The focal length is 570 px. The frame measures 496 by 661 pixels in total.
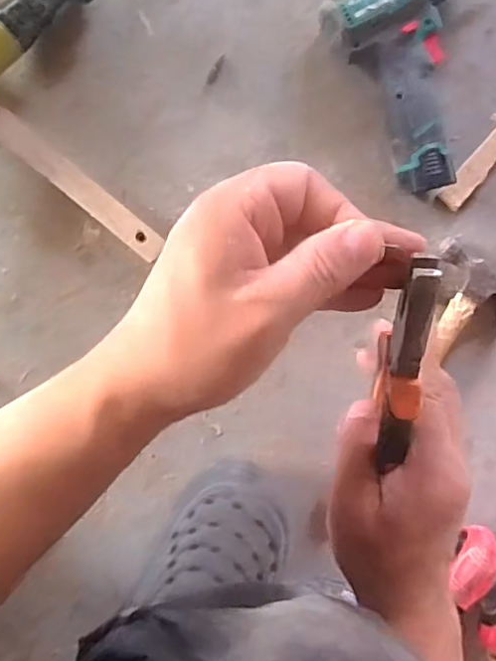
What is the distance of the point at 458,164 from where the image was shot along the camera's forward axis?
0.532m

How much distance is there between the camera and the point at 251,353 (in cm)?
22.4

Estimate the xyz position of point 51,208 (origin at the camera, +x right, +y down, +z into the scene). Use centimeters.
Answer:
(-18.1, -11.4, 51.8)

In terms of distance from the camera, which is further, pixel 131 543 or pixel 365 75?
pixel 131 543

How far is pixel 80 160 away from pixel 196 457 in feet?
0.971

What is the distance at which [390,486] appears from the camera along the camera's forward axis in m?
0.315

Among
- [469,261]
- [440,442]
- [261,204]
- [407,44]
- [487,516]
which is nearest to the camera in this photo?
[261,204]

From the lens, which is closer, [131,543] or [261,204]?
[261,204]

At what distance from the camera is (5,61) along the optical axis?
46.0 cm

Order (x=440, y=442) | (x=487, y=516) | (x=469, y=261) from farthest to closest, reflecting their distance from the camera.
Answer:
(x=487, y=516), (x=469, y=261), (x=440, y=442)

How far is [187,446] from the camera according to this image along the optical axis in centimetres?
55.2

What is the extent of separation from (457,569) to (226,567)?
0.693 feet

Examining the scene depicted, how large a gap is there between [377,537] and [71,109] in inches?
16.97

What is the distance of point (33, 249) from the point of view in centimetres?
52.9

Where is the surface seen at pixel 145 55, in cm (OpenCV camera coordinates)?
(-9.5, -25.6, 50.0)

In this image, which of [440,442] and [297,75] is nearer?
[440,442]

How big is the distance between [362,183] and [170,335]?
0.363m

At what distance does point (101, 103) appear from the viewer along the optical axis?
1.653ft

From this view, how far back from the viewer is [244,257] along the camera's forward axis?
0.229 m

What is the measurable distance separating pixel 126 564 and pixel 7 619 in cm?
11.7

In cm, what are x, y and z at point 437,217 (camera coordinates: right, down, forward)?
(18.8, -11.3, 54.3)

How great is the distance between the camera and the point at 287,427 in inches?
22.57

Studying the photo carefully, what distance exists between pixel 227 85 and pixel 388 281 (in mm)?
326
